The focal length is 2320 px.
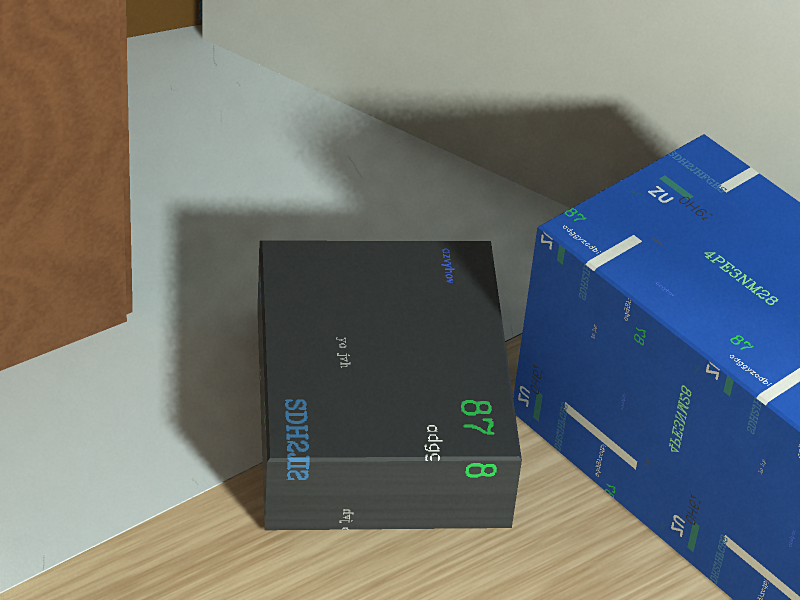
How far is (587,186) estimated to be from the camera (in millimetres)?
747

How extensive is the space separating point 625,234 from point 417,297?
73mm

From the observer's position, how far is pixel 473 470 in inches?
25.08

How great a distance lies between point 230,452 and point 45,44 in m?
0.132

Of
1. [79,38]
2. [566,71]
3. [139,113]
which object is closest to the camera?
[79,38]

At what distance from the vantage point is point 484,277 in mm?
686

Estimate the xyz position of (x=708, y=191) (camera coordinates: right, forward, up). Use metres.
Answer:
(0.087, 0.652, 0.031)

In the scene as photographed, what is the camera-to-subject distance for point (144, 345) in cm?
69.9

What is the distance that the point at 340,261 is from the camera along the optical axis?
68.7cm

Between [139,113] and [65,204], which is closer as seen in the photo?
[65,204]

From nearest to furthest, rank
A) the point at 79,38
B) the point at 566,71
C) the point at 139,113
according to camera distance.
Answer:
the point at 79,38 → the point at 566,71 → the point at 139,113

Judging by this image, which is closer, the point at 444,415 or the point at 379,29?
the point at 444,415

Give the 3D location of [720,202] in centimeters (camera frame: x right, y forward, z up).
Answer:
(9.0, 64.9, 2.7)

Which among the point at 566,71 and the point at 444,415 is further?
the point at 566,71

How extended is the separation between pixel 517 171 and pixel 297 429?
0.161m

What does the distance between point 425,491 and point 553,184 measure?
0.151 metres

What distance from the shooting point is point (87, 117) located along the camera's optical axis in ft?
2.110

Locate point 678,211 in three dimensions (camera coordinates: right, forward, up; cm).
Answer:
(7.8, 64.5, 2.5)

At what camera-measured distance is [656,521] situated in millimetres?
655

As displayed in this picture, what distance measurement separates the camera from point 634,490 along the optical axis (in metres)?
0.657

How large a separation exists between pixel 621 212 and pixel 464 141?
0.436ft

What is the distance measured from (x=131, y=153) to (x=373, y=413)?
0.165 metres

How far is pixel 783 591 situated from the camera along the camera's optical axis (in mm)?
622
